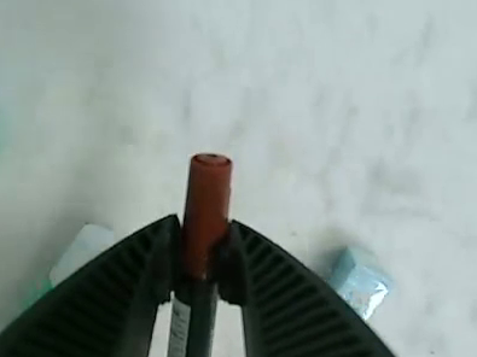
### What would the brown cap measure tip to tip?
About 3.0 centimeters.

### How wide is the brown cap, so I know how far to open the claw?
About 1.0 centimeters.

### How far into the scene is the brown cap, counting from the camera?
Looks like 12.7 centimeters.

